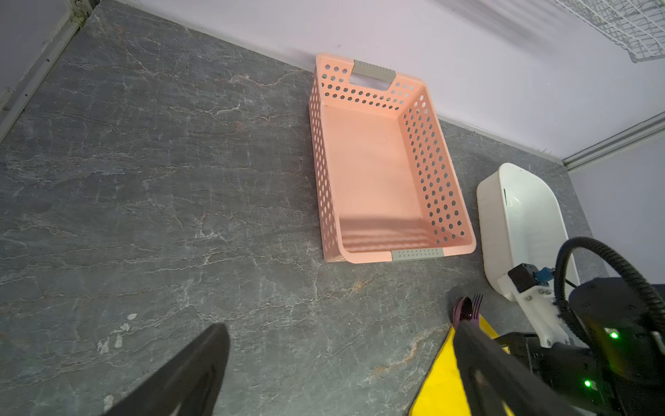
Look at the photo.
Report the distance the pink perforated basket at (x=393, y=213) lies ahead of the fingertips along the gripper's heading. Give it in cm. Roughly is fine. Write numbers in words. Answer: twenty-eight centimetres
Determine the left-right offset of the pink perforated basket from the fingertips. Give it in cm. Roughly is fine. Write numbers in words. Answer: ten centimetres right
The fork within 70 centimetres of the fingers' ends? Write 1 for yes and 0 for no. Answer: 1
